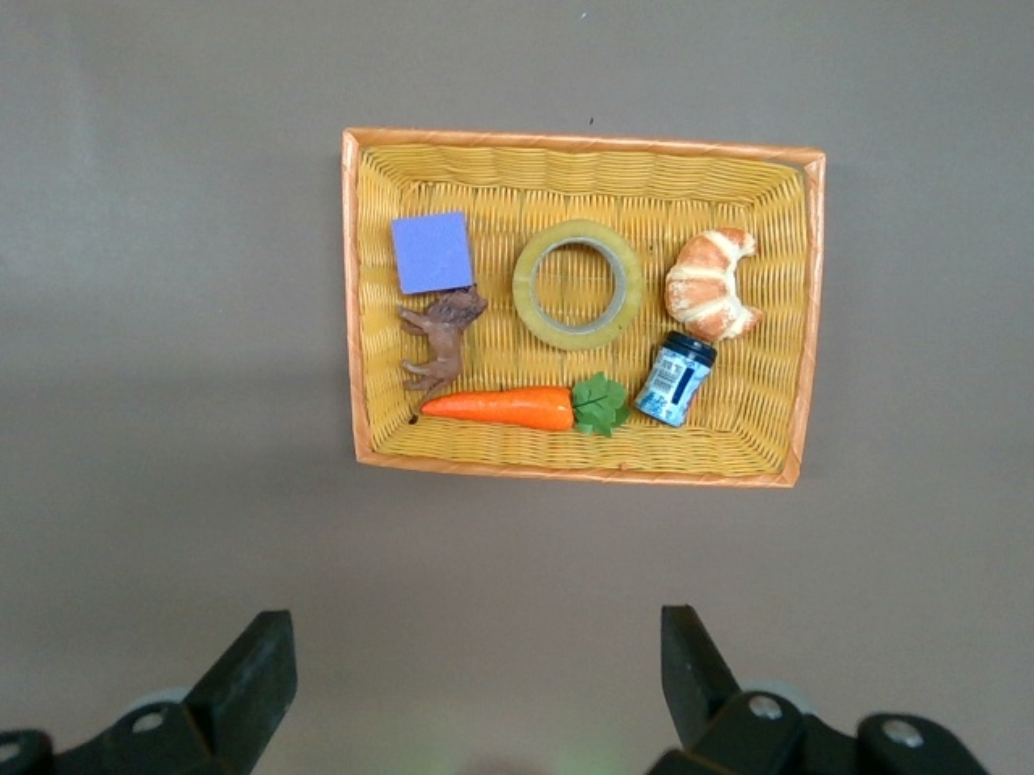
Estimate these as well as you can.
The tape vs the yellow tray at [658, 192]: smaller in real life is the tape.
Vertical direction in the photo, the yellow tray at [658, 192] to the tape: down.
For the tape to get to the purple cube at [432, 251], it must be dragged across the image to the left.
To bring the croissant to the horizontal middle of the image, push it to the left.
The purple cube at [432, 251], as compared with the yellow tray at [658, 192], is found further to the left in the image.
